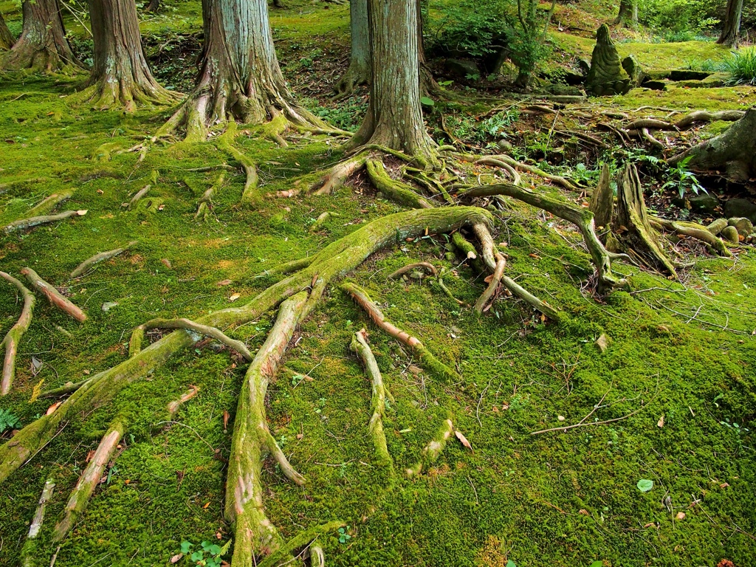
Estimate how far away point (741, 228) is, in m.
6.316
